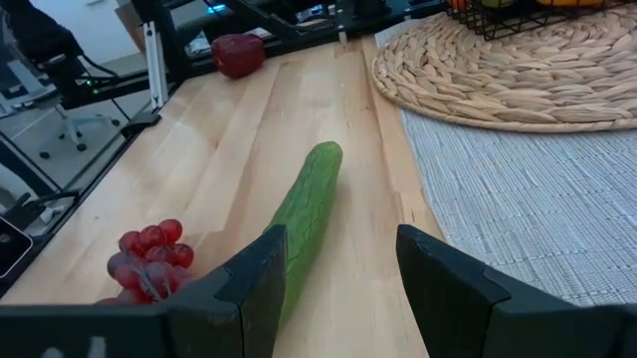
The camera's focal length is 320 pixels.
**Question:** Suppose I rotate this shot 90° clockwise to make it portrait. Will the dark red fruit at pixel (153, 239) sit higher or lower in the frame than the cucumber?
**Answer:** Higher.

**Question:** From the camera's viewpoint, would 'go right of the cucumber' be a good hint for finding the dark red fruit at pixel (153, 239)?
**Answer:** No.

